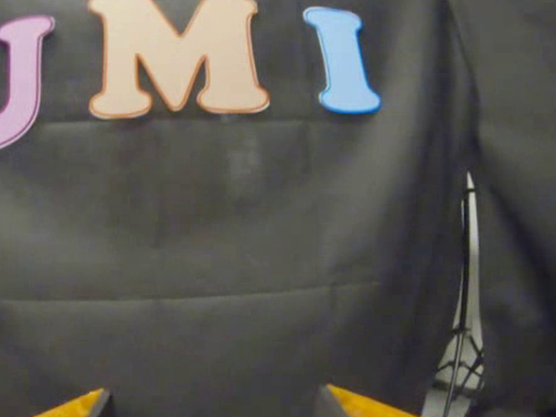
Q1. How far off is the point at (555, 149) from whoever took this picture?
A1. About 85.5 cm

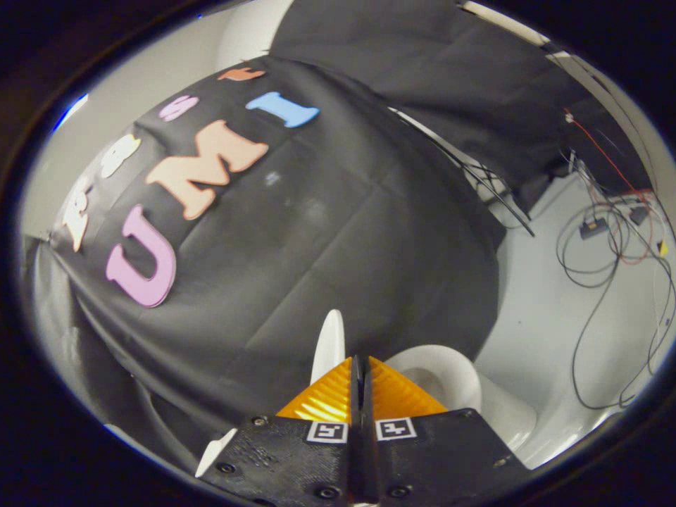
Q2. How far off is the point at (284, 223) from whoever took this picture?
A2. About 60.9 cm

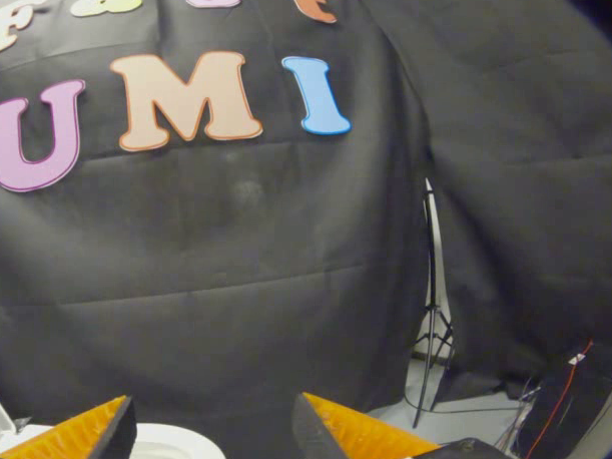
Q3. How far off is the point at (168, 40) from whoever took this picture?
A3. About 73.0 cm

